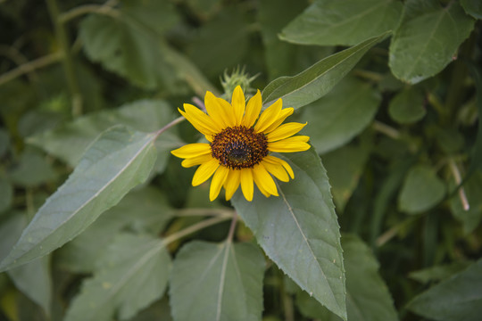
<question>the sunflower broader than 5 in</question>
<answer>no</answer>
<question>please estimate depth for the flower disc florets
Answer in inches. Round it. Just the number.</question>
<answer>13</answer>
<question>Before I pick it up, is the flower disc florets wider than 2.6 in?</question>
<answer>no</answer>
